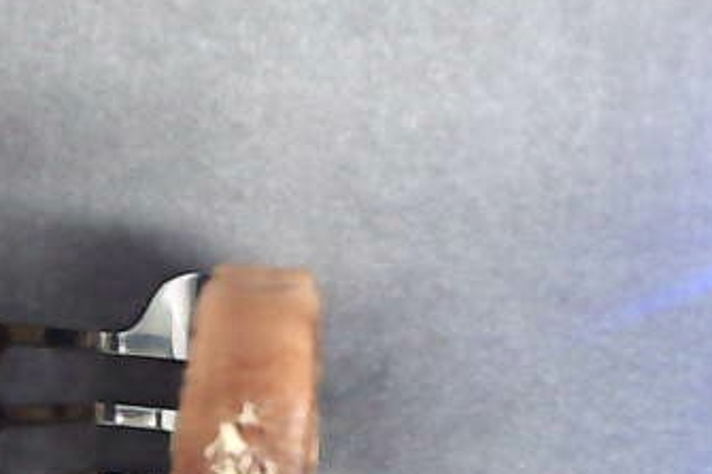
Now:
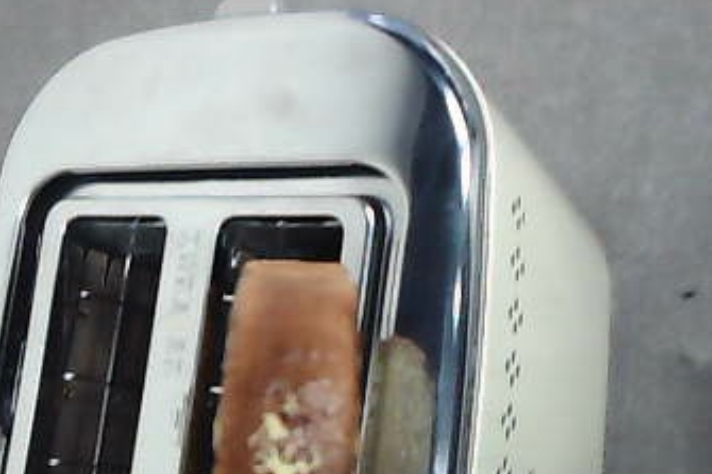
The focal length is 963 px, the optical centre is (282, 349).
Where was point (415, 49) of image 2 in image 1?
out of view
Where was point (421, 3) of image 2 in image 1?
out of view
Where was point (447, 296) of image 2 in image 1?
out of view
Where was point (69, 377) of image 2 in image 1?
out of view
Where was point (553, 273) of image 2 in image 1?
out of view
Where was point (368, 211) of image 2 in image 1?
out of view
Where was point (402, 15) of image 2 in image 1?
out of view
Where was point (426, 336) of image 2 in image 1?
out of view
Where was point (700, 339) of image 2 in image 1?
out of view
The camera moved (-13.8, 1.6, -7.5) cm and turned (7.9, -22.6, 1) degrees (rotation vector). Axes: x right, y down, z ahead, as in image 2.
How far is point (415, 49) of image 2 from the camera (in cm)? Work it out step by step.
Same point in image 1: out of view, so can't triangulate
Depth by eye ≈ 23.6 cm
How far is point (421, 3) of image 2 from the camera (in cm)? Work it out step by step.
Same point in image 1: out of view, so can't triangulate
Depth by eye ≈ 43.8 cm
